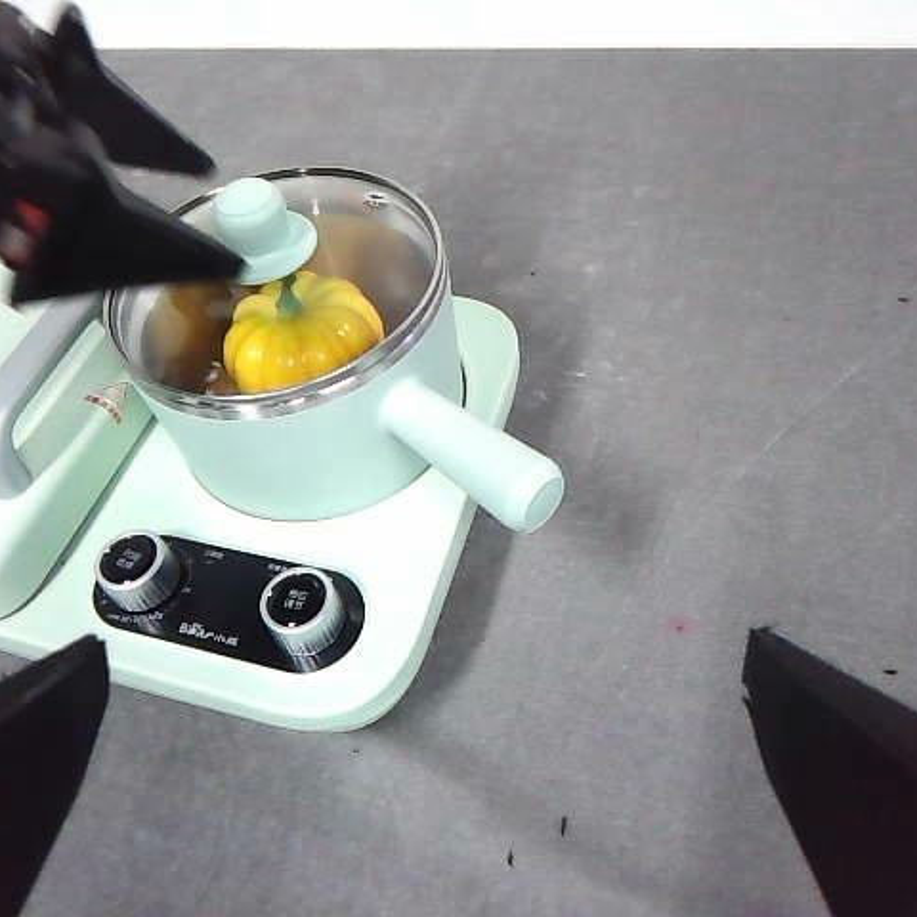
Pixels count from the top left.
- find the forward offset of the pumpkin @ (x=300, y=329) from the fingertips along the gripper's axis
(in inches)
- 12.3in.
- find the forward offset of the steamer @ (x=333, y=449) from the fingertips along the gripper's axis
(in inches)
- 9.8in.
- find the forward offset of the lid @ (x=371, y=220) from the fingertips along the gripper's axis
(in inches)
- 13.2in.
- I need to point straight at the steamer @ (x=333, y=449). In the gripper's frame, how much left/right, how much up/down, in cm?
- Left: 4.0cm and down: 6.2cm.
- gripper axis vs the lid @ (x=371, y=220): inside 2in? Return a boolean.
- True
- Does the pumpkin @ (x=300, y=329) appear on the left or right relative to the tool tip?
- Left.
